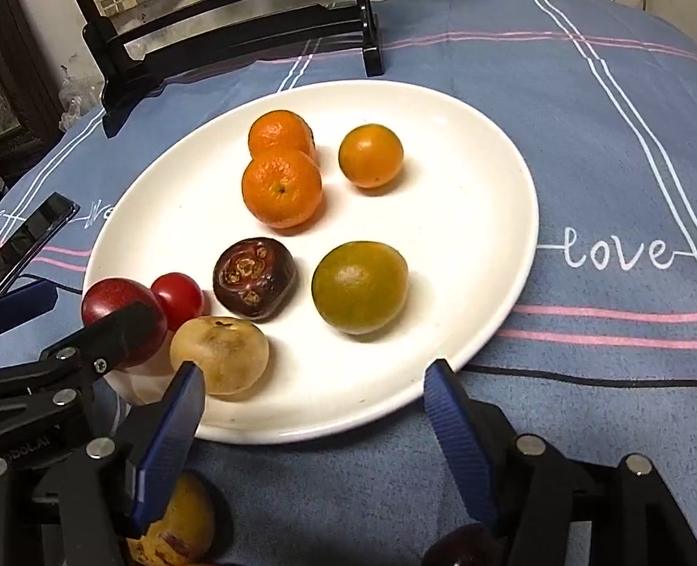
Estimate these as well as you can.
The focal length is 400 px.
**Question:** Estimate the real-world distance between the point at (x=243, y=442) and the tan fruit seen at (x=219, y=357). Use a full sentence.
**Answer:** The segment joining the point at (x=243, y=442) and the tan fruit seen at (x=219, y=357) has a length of 3.5 cm.

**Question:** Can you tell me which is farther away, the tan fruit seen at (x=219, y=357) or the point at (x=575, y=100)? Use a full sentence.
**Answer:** Given the tan fruit seen at (x=219, y=357) and the point at (x=575, y=100), the farther one from the lens is the point at (x=575, y=100).

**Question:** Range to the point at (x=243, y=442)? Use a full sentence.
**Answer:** The distance between the lens and the point at (x=243, y=442) is 12.8 cm.

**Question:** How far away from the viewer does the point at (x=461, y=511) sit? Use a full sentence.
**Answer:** From the viewpoint of this photo, the point at (x=461, y=511) is 12.7 cm away.

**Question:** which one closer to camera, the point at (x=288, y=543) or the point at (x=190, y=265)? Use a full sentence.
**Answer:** In this photo, of the point at (x=288, y=543) and the point at (x=190, y=265), the one closer to the camera is the point at (x=288, y=543).

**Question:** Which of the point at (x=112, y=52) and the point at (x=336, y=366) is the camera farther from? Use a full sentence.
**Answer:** When the point at (x=112, y=52) and the point at (x=336, y=366) are compared by camera distance, the farther is the point at (x=112, y=52).

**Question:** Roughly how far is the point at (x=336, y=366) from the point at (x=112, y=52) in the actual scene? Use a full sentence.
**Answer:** The point at (x=112, y=52) lies at a distance from the point at (x=336, y=366) of about 51.3 cm.

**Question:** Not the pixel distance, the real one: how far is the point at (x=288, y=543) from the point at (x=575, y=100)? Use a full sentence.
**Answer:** Measured in 3D, the distance from the point at (x=288, y=543) to the point at (x=575, y=100) is 33.2 cm.

